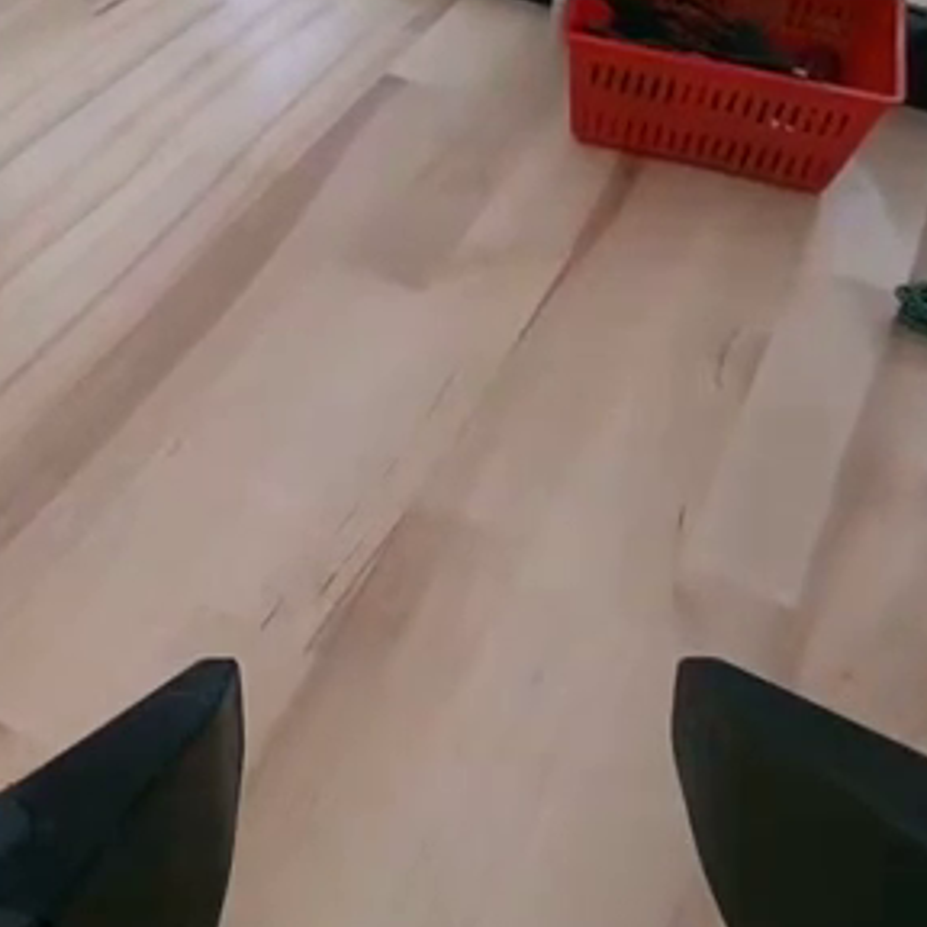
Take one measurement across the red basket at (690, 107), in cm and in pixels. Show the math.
Real size: about 14.7 cm
Edges: (571, 82), (902, 82)
Size in the image = 902 - 571 = 331 px
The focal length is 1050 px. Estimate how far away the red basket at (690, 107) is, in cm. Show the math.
Distance = focal length * real size / size in the image = 1050 * 14.7 / 331 = 46.6 cm
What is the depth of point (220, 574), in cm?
35.1
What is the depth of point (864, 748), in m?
0.083
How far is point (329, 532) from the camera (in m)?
0.364
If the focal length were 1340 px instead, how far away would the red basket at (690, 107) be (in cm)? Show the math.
Distance = focal length * real size / size in the image = 1340 * 14.7 / 331 = 59.5 cm
